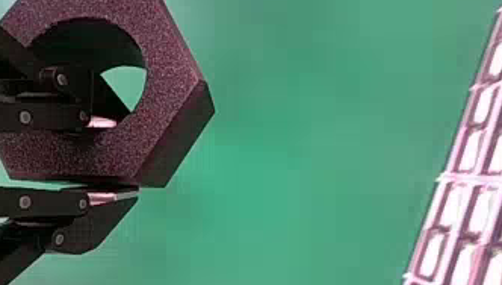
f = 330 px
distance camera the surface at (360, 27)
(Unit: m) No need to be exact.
0.44 metres.

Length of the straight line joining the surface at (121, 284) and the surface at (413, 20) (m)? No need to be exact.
0.52 metres.

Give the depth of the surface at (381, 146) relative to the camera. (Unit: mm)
458 millimetres.

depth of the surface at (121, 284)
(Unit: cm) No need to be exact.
33 centimetres.

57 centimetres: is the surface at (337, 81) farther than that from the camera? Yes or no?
No.

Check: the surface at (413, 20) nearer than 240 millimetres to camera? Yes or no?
No.

